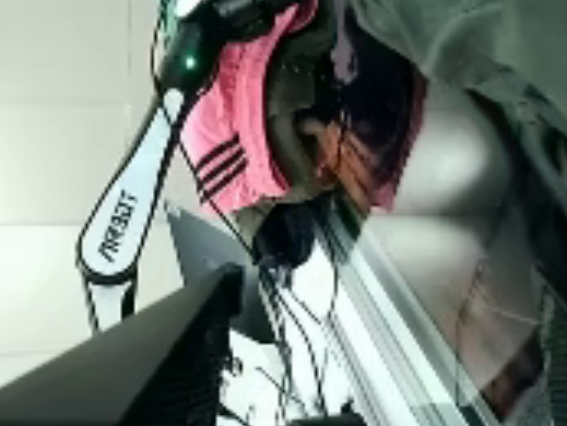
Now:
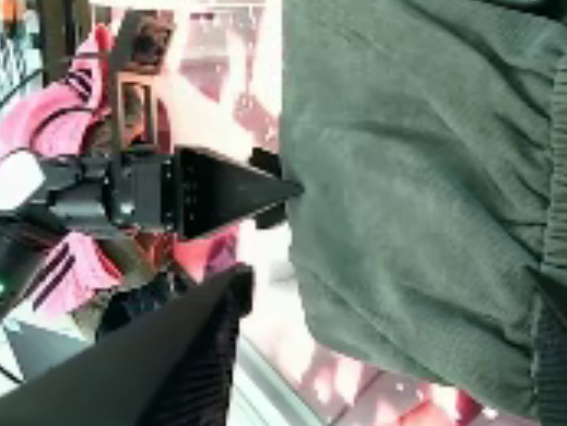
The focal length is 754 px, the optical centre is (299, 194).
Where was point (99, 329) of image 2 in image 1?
[258, 237]
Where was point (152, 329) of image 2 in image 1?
on the gripper
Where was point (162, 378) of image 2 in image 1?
on the gripper
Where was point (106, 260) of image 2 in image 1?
[277, 170]
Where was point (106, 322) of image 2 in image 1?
[267, 234]
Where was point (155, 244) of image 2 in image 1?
[326, 162]
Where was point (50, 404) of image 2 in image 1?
on the gripper
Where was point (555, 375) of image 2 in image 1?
on the gripper
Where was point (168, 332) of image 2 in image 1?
on the gripper
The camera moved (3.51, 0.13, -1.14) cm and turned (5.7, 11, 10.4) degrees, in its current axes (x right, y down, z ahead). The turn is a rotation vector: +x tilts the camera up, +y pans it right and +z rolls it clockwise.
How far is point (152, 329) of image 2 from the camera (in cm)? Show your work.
Same point in image 1: it moves with the camera, so can't triangulate
Estimated depth ≈ 13.1 cm
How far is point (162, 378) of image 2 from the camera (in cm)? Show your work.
Same point in image 1: it moves with the camera, so can't triangulate
Estimated depth ≈ 11.6 cm
